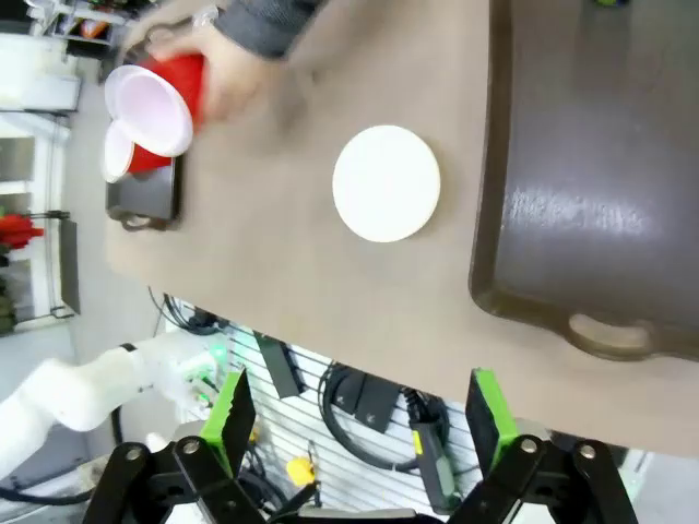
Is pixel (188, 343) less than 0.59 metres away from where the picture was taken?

no

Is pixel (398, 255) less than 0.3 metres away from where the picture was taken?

no

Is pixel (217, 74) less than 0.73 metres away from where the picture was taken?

yes

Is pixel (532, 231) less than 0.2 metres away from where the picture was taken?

no

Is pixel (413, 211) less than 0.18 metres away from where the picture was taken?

no

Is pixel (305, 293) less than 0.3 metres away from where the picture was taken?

no

